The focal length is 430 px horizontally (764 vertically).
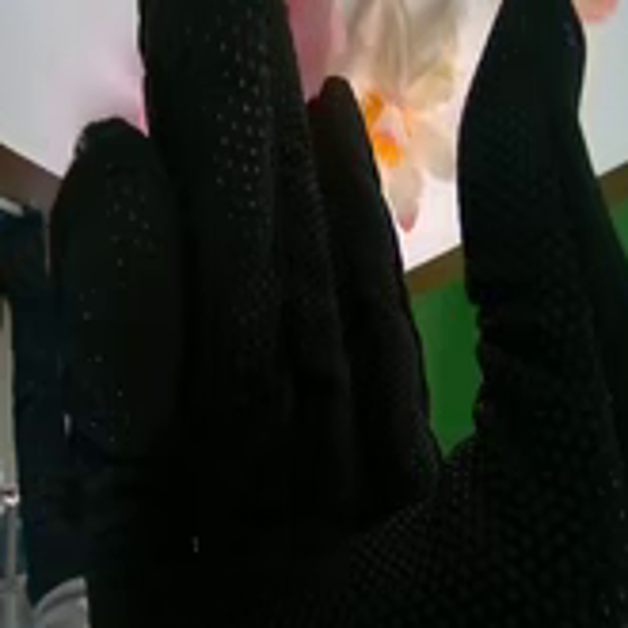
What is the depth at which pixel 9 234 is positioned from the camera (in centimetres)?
155.2

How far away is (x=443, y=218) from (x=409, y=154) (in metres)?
0.132

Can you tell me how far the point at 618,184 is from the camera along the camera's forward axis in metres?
0.317

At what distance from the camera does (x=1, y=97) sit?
15.9 cm

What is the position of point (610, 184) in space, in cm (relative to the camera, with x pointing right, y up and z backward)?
(21.2, 5.3, -31.5)

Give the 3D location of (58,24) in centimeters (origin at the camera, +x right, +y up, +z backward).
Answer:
(-8.9, 5.7, -14.3)

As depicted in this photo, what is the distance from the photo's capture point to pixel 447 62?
0.594ft

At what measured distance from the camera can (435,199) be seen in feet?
0.947

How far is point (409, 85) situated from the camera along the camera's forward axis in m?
0.175

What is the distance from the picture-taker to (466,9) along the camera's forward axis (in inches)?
6.83

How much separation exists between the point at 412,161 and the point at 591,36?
0.295 feet

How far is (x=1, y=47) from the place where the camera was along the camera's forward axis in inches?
5.67

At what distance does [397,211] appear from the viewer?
19.6 cm

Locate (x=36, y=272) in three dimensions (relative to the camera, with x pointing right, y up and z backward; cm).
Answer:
(-107.6, 9.1, -160.2)
